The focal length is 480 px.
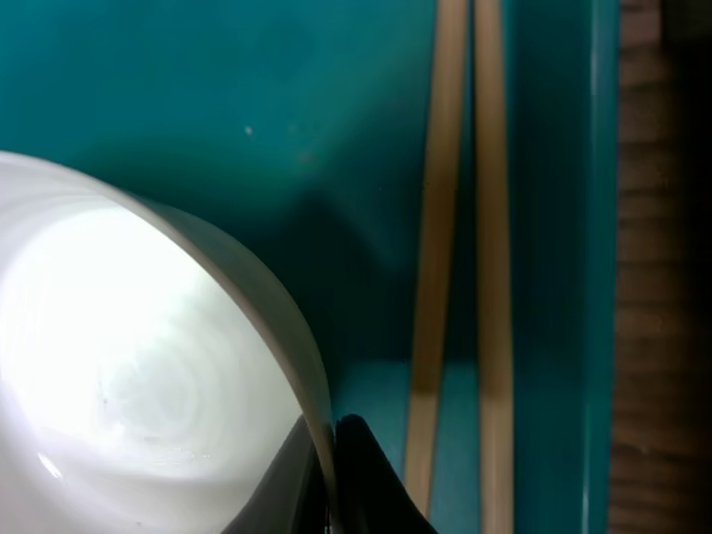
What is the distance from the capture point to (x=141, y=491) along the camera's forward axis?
0.124 m

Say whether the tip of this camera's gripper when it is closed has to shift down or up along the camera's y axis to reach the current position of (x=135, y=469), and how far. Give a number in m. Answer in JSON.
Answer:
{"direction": "down", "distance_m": 0.020}

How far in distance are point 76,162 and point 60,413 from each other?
0.218ft

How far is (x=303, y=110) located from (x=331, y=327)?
51 millimetres

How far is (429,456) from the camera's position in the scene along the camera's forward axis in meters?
0.117

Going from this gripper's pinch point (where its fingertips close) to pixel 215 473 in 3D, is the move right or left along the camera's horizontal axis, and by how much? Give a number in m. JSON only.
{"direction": "left", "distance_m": 0.031}

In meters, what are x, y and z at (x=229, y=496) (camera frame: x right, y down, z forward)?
(-0.033, 0.059, 0.121)

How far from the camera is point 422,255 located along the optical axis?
109 mm

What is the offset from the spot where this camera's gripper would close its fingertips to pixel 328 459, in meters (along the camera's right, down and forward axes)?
(0.001, -0.004, -0.019)

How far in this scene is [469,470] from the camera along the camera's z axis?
117mm

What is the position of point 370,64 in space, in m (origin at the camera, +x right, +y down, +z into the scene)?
(0.003, -0.044, 0.103)

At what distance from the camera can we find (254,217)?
11.4 cm

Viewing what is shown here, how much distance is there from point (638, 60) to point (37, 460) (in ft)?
0.554

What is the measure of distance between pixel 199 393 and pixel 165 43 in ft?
0.280

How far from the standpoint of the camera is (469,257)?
10.8 cm

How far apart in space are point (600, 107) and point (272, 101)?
67 mm

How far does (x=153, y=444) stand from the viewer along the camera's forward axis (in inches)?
4.89

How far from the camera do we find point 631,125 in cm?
10.0

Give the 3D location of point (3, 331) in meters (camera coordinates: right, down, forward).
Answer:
(-0.091, 0.017, 0.118)

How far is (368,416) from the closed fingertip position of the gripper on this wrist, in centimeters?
2.5

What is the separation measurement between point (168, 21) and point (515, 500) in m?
0.138

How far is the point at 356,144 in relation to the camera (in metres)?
0.107
